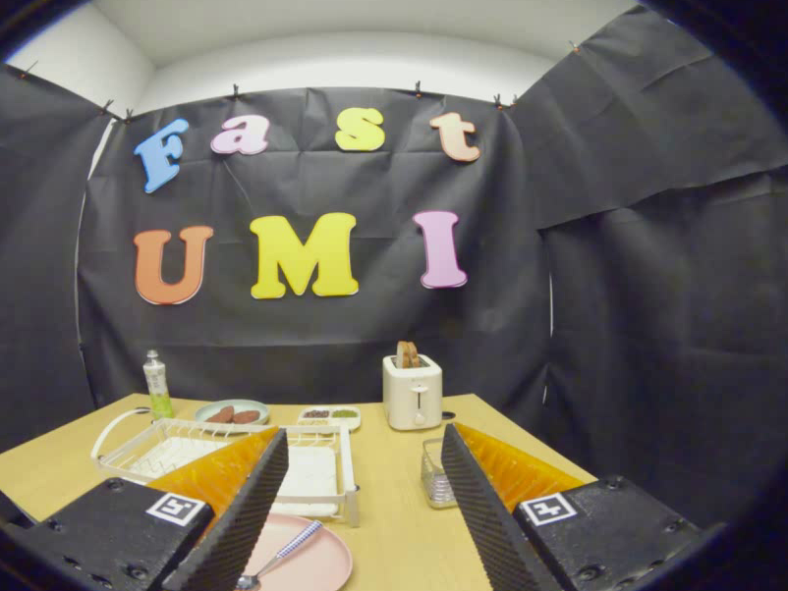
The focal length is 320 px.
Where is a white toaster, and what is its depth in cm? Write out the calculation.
Location: (411, 384)
Edges: (383, 393), (441, 391)
Apparent size = √((441 - 383)² + (393 - 391)²) = 58 px
Real size ≈ 12.7 cm
Distance = focal length × real size / apparent size = 320 × 12.7 / 58 = 70.1 cm
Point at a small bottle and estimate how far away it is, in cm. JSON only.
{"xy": [157, 384], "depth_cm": 64.2}
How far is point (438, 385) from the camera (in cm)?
66.3
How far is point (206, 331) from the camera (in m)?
0.915
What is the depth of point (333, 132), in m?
0.965
